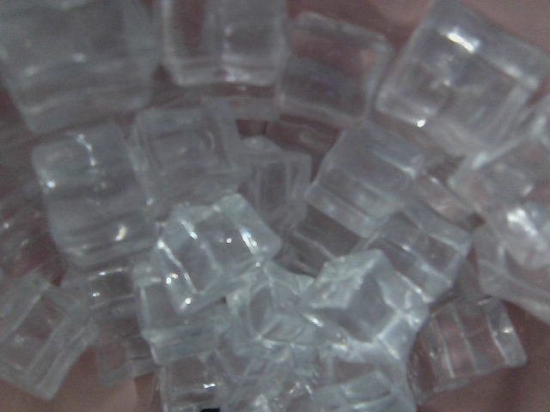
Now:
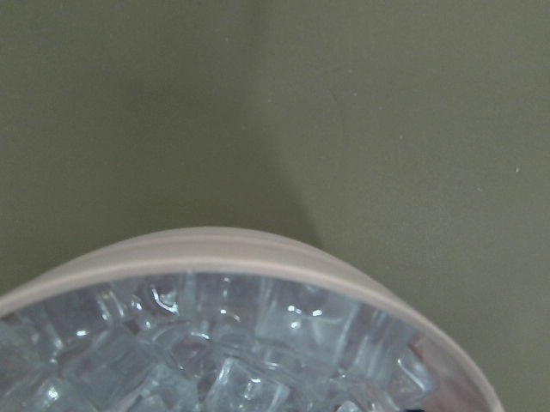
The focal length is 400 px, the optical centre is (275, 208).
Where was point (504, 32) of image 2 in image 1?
out of view
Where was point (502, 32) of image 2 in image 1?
out of view
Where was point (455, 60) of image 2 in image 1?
out of view
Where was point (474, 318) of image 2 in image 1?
out of view
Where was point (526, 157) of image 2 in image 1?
out of view
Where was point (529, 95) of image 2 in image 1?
out of view
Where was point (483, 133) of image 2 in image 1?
out of view
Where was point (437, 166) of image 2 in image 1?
out of view
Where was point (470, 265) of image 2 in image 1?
out of view
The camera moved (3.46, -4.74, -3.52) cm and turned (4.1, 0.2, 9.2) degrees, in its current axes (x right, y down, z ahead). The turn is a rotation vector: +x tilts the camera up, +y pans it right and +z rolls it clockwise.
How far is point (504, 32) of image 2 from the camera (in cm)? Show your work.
In image 1: out of view, so can't triangulate
Depth by eye ≈ 17.2 cm
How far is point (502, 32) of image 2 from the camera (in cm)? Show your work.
In image 1: out of view, so can't triangulate
Depth by eye ≈ 17.2 cm
